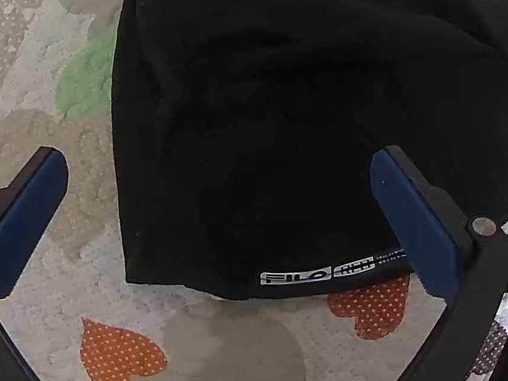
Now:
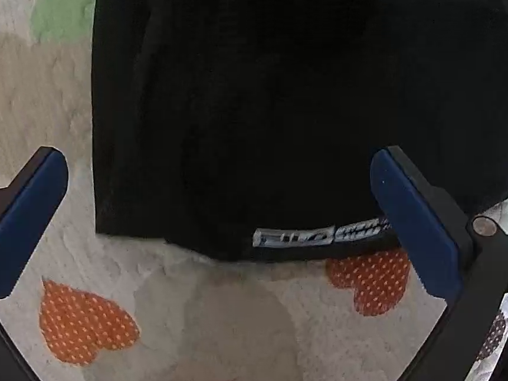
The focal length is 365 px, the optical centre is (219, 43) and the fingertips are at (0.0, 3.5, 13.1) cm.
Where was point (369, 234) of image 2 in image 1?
[366, 269]
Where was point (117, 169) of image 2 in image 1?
[141, 228]
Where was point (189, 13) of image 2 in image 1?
[196, 85]
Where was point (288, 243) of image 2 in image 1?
[291, 281]
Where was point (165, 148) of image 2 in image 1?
[181, 207]
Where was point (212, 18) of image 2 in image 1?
[217, 86]
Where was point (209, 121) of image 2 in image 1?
[219, 179]
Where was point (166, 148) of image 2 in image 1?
[182, 207]
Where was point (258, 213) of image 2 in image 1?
[268, 252]
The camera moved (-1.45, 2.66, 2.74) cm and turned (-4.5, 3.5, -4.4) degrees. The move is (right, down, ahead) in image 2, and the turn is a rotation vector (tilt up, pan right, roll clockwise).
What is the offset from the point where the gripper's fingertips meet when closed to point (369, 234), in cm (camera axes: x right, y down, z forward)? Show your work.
In image 1: (366, 269)
Lens distortion: large, but it mostly cancels out here
With the camera's turn undone = (366, 269) rotated by (4.5, -3.5, 4.4) degrees = (319, 236)
Shift in x = 319 - 369 = -50 px
Pixels from centre = 319 - 219 = 100 px
Depth = (focal length * move right - pixels from centre * move ahead) / shift = (365 * (-1.45) - 100 * 2.74) / (-50) = (-529.25 - 274) / (-50) = -803.25 / (-50) = 16.1 cm
Right of the camera ~ 7.9 cm
Down from the camera ~ 10.0 cm
Offset = (right, down, depth) - fingertips = (7.9, 10.0, 16.1) - (0.0, 3.5, 13.1) = (7.9, 6.5, 3.0) cm
Between the fingers? no
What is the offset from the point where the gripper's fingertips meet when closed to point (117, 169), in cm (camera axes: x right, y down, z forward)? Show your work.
In image 1: (141, 228)
Lens distortion: too large to triangulate
Depth ~ 16.4 cm
Right of the camera ~ -5.0 cm
Down from the camera ~ 6.1 cm
Offset = (right, down, depth) - fingertips = (-5.0, 6.1, 16.4) - (0.0, 3.5, 13.1) = (-5.0, 2.6, 3.3) cm
Between the fingers? no
